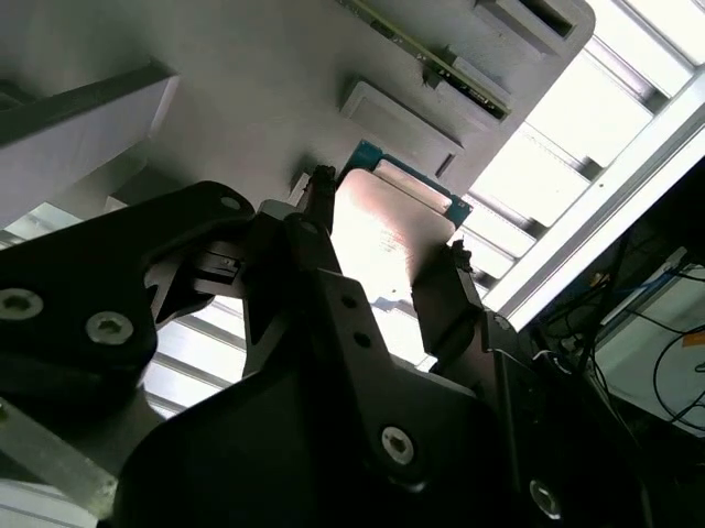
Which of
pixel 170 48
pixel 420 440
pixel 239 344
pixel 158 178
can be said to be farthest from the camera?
pixel 239 344

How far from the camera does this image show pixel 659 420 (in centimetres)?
140.8

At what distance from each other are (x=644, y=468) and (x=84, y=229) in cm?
11.4

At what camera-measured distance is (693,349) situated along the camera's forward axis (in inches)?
47.70

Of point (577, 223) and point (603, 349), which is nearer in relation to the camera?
point (577, 223)

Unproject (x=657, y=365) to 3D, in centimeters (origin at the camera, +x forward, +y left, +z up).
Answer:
(124.9, -88.6, -30.1)

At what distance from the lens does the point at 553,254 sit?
0.806 ft

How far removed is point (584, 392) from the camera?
0.325 ft

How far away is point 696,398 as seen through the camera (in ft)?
4.34

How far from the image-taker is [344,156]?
0.21 metres

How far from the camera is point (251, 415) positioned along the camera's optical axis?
65mm

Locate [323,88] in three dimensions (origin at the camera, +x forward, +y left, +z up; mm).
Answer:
(193, 12, 77)

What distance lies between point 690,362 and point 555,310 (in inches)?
16.55

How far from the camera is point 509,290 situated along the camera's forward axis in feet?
0.85

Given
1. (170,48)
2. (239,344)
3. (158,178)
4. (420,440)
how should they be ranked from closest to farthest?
1. (420,440)
2. (170,48)
3. (158,178)
4. (239,344)

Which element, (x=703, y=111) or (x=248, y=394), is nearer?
(x=248, y=394)

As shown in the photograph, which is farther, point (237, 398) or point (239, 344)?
point (239, 344)

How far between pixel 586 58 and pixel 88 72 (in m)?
0.22

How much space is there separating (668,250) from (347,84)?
45.01 inches

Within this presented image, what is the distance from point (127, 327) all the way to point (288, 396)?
2.7 centimetres

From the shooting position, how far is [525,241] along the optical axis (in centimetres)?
24.1

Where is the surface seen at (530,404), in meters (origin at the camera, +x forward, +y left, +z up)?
(0.087, -0.036, -0.028)

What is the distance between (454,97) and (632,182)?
0.12 meters
